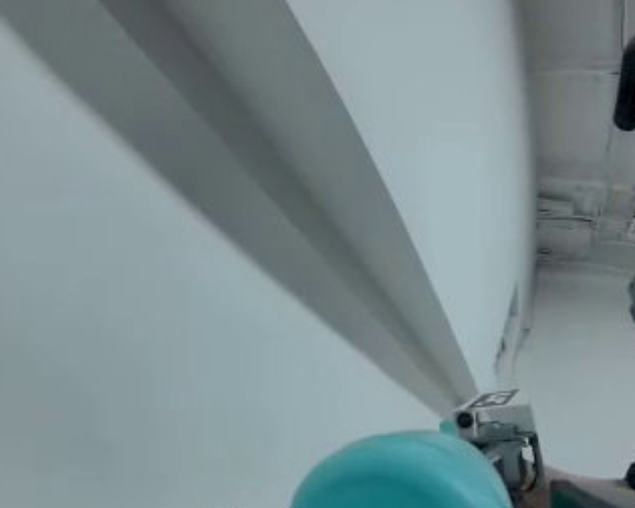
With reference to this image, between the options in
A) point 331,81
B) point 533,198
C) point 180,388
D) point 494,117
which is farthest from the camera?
point 533,198

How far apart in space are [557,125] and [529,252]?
87.4 centimetres

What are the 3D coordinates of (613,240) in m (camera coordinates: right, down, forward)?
(2.305, -0.272, 1.778)

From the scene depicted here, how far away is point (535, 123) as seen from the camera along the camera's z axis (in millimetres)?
1597

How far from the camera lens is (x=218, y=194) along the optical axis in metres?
0.460

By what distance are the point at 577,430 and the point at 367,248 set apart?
226.9 cm

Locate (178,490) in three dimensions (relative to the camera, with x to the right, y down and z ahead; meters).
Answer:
(-0.239, 0.342, 0.378)

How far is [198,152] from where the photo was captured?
43.4 centimetres

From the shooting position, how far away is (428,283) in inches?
24.16

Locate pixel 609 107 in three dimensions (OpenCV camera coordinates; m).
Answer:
(1.542, -0.976, 1.248)

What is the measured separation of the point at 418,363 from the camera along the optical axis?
1002mm

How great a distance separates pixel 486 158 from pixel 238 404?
36.14 inches

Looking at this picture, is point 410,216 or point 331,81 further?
point 410,216

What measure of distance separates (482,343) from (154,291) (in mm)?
1137

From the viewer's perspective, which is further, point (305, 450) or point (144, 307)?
point (305, 450)

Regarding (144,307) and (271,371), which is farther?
(271,371)

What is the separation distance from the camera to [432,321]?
77.1 cm

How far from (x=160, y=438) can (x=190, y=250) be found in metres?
0.264

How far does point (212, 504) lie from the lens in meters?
0.413

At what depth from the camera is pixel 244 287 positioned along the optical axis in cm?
49.5

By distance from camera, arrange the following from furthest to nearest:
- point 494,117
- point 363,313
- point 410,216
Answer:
point 494,117 → point 363,313 → point 410,216

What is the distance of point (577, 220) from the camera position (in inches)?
73.61

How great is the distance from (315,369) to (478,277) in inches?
24.25
